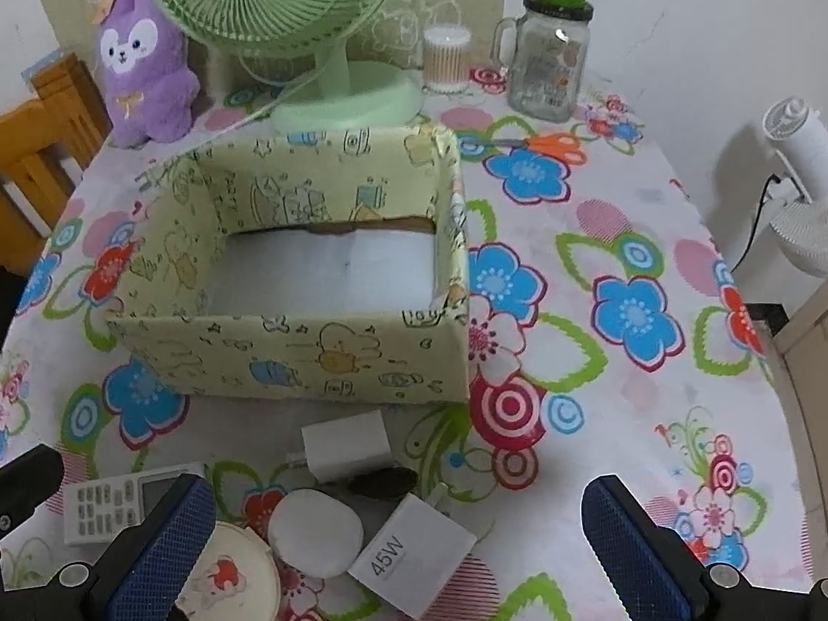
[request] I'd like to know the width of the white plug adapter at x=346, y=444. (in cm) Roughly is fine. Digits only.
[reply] 5
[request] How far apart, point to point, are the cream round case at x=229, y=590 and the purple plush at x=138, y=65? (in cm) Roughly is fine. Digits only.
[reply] 52
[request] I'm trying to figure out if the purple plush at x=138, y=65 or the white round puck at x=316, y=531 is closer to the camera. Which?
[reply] white round puck
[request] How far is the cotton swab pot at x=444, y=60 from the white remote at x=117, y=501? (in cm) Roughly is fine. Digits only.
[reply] 52
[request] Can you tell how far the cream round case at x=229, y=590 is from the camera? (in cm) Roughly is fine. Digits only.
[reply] 20
